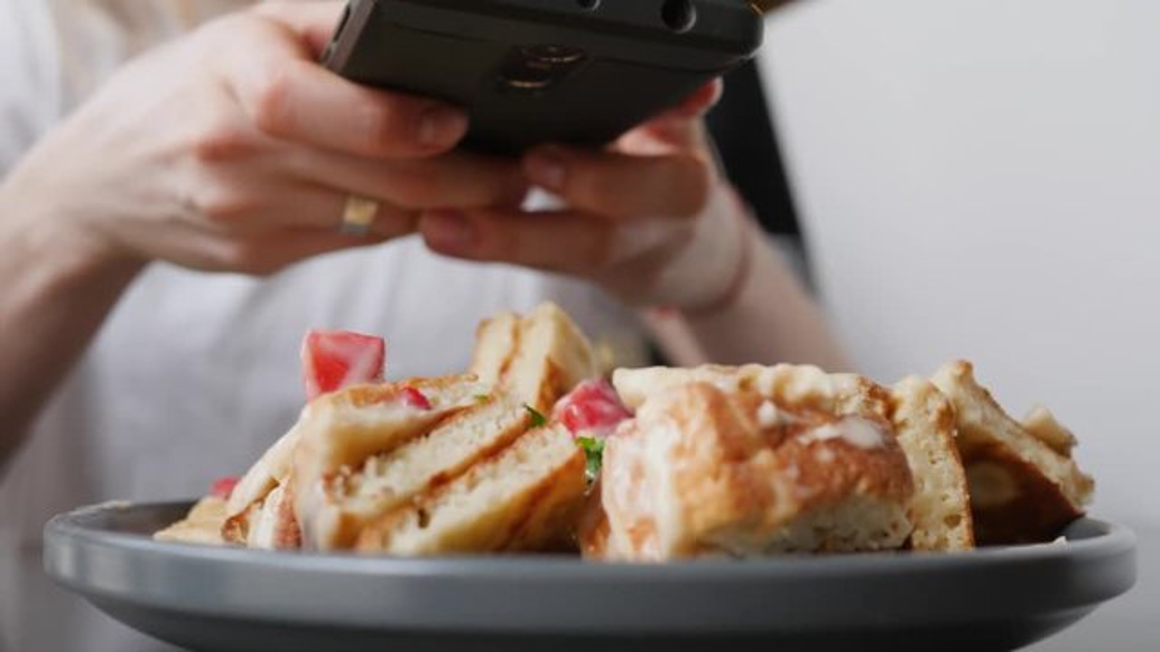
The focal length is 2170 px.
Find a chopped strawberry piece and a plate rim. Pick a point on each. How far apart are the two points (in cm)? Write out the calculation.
Chopped strawberry piece: at (339, 361), depth ≈ 49.7 cm
Plate rim: at (579, 575), depth ≈ 40.4 cm
Gap in the image plane ≈ 6.7 cm
Depth gap = 49.7 − 40.4 = 9.3 cm
Distance = √(gap in the image plane² + depth gap²) = √(6.7² + 9.3²) = 11.5 cm
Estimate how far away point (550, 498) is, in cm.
44.5
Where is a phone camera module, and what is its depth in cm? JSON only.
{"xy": [539, 67], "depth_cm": 62.7}
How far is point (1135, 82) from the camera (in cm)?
80.2
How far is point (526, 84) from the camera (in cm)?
64.4
